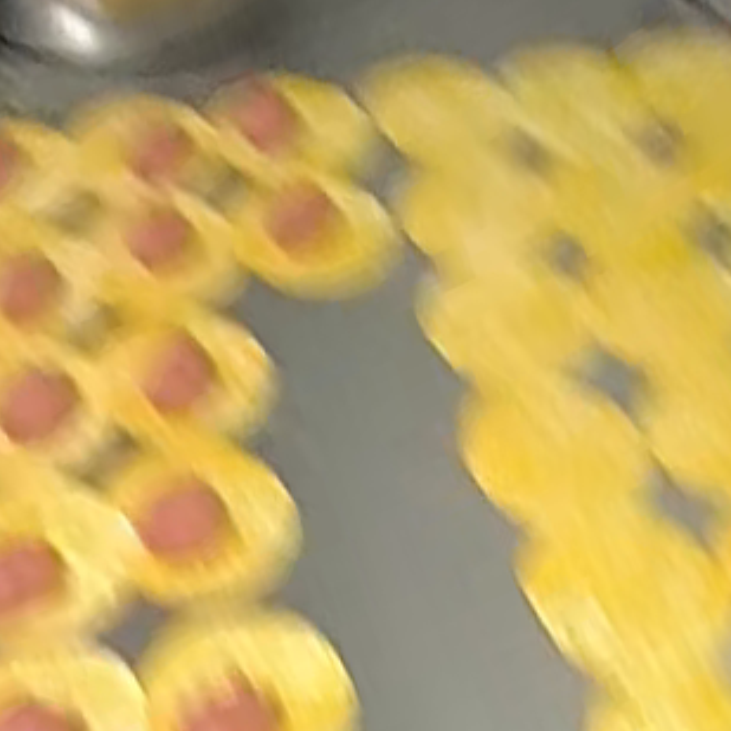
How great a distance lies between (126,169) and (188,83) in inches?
4.98

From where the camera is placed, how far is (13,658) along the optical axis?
56.1cm

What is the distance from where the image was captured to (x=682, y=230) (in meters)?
0.758

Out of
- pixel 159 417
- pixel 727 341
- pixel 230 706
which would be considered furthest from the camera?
pixel 727 341

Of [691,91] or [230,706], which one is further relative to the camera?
[691,91]

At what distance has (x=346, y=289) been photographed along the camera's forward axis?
2.327 feet

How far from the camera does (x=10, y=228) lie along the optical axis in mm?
726

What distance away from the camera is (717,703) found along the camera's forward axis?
1.897ft

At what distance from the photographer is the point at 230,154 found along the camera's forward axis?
0.755 metres

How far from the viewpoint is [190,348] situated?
65.7cm

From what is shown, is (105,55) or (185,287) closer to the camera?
(185,287)

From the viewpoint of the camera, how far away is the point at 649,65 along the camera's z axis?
848 millimetres

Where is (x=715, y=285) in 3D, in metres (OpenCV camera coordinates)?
(0.175, -0.041, 0.737)

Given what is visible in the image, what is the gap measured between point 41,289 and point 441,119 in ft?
0.794

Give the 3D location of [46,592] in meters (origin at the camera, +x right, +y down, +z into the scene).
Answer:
(-0.134, 0.096, 0.583)

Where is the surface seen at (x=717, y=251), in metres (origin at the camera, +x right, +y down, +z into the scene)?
(0.180, -0.058, 0.751)

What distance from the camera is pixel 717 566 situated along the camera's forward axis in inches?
24.50

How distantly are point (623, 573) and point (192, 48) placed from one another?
0.445m

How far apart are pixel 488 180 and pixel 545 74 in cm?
10.7

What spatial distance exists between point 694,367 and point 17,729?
0.364 metres

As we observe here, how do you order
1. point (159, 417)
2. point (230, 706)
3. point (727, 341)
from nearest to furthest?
point (230, 706)
point (159, 417)
point (727, 341)

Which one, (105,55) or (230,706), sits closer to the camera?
(230,706)

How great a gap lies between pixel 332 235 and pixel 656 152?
0.194 metres
